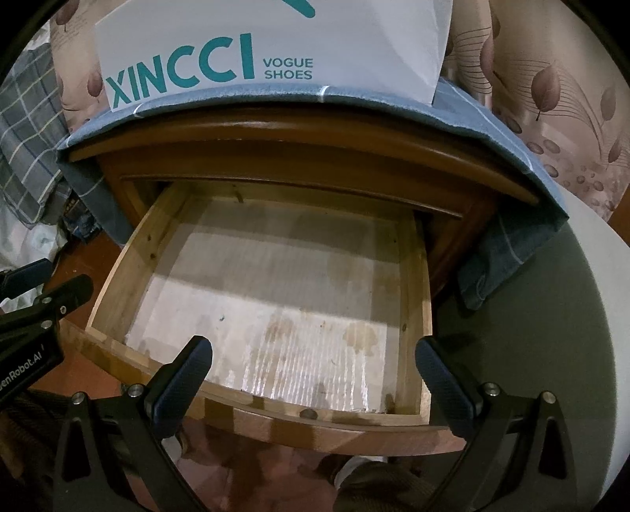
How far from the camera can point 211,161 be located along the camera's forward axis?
0.190m

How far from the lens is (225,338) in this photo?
26.3 cm

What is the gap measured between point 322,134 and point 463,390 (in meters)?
0.140

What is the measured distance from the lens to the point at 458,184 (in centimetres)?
16.5

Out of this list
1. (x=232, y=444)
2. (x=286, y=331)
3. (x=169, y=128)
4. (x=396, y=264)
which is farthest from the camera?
(x=232, y=444)

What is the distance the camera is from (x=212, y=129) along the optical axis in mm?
128

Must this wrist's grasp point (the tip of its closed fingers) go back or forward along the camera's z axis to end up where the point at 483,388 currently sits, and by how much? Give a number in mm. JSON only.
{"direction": "back", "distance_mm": 69}

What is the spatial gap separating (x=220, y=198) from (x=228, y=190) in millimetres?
27

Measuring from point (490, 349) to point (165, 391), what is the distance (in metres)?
0.335

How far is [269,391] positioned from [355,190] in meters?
0.217

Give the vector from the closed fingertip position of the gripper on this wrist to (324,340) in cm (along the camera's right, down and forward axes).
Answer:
(1.1, 4.7, 13.8)

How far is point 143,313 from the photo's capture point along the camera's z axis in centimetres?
26.8

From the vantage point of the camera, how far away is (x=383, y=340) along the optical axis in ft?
0.878

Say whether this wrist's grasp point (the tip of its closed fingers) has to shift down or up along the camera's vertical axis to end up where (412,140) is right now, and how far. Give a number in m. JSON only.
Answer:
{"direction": "up", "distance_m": 0.109}

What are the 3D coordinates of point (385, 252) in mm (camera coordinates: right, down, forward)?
(103, -21, 339)

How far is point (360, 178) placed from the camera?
0.609 ft

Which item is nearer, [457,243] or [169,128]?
[169,128]

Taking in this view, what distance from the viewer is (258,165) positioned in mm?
189

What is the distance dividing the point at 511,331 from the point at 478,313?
70mm

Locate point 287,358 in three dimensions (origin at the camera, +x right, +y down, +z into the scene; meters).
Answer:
(-0.029, 0.101, 0.254)

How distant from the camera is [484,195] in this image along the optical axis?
163 millimetres

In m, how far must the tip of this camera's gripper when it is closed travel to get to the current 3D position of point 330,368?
0.142

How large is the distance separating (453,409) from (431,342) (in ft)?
0.104

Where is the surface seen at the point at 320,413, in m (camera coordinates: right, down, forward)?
(0.005, 0.113, 0.163)

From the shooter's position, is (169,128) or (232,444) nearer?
(169,128)

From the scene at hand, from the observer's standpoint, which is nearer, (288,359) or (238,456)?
(288,359)

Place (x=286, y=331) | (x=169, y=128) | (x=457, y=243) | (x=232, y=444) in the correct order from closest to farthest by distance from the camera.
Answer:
(x=169, y=128)
(x=457, y=243)
(x=286, y=331)
(x=232, y=444)
